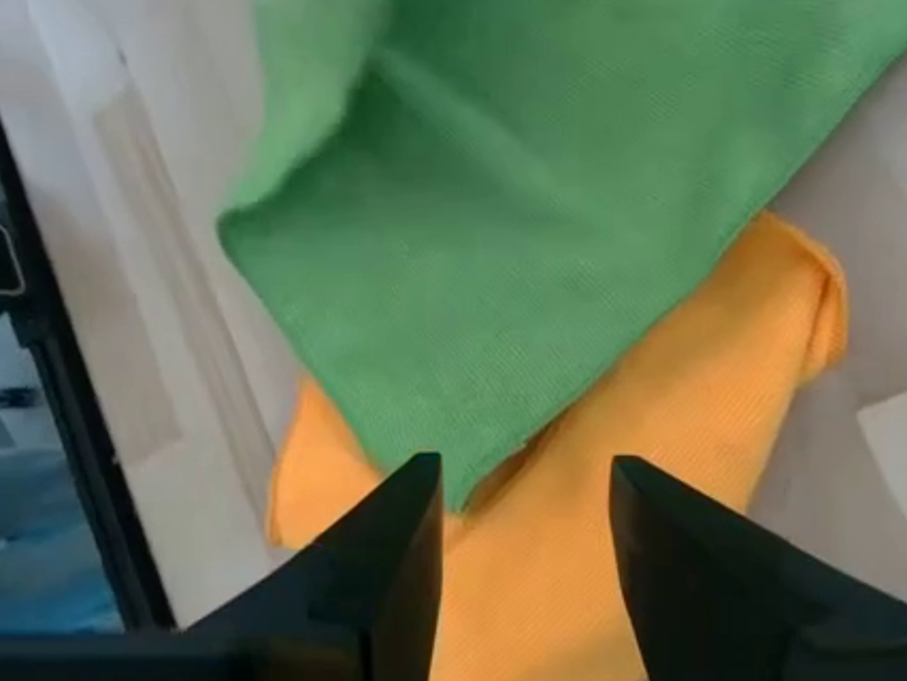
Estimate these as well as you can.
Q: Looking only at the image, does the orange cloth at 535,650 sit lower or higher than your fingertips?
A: In the image, the orange cloth at 535,650 appears lower than the fingertips.
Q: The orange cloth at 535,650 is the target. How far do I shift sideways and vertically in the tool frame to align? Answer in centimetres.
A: It's 1.0 centimetres to the right and 11.9 centimetres down in the gripper's frame.
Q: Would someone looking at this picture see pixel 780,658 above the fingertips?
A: No.
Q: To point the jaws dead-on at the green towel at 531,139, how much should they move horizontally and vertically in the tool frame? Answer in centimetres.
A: Aligning the claw with the green towel at 531,139 in the gripper's own frame takes 1.1 centimetres to the right and 4.6 centimetres up.
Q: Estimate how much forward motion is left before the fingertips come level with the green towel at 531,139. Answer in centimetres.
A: 19.6 centimetres or so.
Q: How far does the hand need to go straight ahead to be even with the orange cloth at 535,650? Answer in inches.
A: I'd say 3.8 inches.
